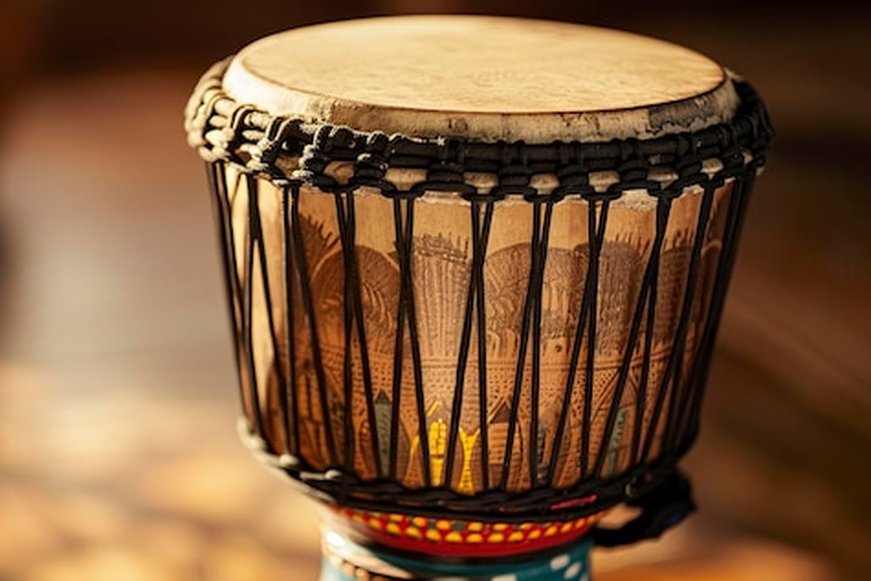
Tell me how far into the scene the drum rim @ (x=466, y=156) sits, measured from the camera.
93.8 cm
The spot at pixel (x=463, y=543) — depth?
106.0 cm
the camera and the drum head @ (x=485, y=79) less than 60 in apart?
yes
